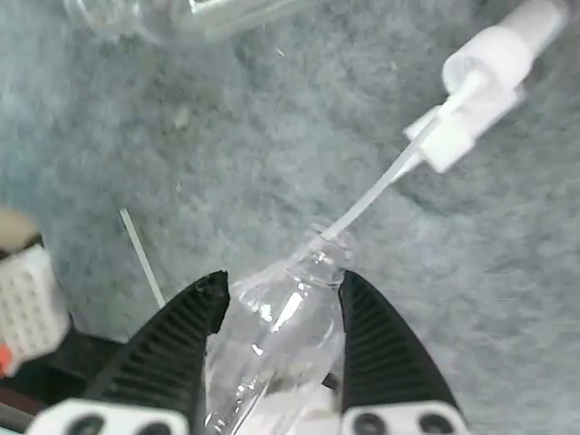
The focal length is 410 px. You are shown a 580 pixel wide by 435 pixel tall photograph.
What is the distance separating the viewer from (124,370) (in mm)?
89

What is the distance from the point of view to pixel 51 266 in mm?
205

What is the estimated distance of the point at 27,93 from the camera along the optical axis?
0.557 feet

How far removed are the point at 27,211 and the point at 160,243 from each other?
63 millimetres

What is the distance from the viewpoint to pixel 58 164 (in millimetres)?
184

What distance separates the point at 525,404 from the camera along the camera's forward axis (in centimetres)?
25.7

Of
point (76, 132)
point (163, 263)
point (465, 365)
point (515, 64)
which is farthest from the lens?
point (465, 365)

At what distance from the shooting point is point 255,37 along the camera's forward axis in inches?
6.34

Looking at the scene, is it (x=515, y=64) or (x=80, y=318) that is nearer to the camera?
(x=515, y=64)

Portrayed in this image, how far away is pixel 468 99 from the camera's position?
15.9 centimetres

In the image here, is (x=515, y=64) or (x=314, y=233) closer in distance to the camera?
(x=515, y=64)

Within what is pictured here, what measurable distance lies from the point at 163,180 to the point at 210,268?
0.05m

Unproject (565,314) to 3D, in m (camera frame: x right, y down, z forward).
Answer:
(0.146, 0.053, 0.225)

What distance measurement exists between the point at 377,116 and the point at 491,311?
0.13m

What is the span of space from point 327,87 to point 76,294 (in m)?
0.17

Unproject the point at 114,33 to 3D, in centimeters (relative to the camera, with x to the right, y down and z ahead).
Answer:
(-7.2, -7.2, 16.0)

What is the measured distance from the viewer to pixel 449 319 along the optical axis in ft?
0.74

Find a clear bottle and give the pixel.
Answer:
[273,335]
